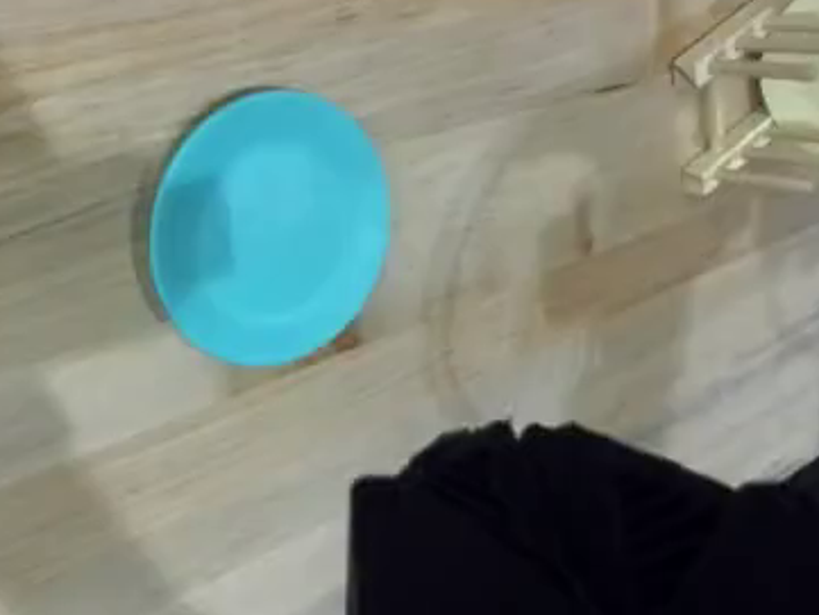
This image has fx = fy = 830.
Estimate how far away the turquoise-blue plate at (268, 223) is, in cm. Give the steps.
Physical size ≈ 11.6 cm
Edge pixels: (192, 346), (341, 107)
Size in the image = √((341 - 192)² + (346 - 107)²) = 282 px
Depth = focal length × physical size / size in the image = 830 × 11.6 / 282 = 34.1 cm
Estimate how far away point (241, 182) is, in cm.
33.2
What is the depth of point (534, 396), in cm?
49.4
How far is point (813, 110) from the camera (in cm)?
48.5
